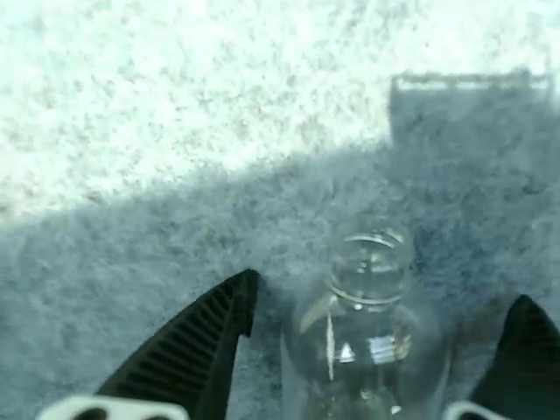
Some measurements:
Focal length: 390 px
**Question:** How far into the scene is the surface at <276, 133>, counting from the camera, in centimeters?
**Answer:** 10.0 cm.

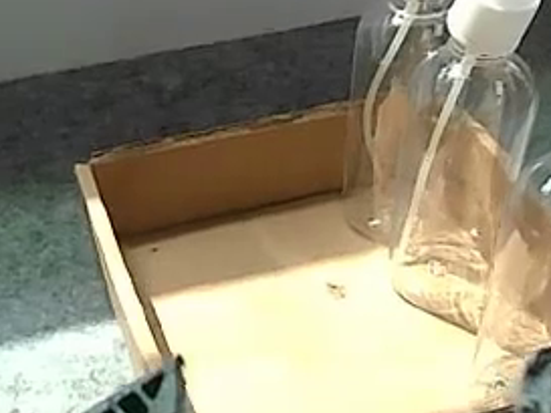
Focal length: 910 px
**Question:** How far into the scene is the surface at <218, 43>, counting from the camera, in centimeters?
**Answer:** 49.8 cm.

